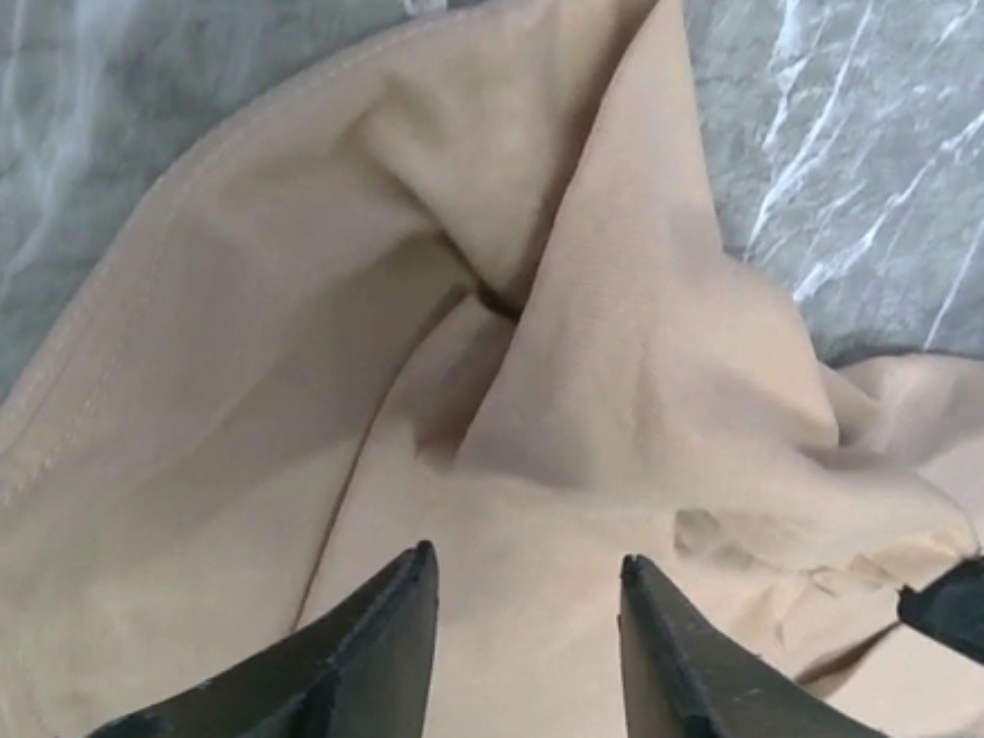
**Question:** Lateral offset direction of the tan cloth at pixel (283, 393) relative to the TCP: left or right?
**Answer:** Easy: left.

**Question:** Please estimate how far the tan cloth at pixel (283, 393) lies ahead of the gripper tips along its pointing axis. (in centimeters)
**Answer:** The tan cloth at pixel (283, 393) is 3.3 cm ahead.

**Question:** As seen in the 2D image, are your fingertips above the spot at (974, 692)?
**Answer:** Yes.

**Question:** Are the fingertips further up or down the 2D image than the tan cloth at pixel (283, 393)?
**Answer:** In the 2D image, the fingertips appear further down.

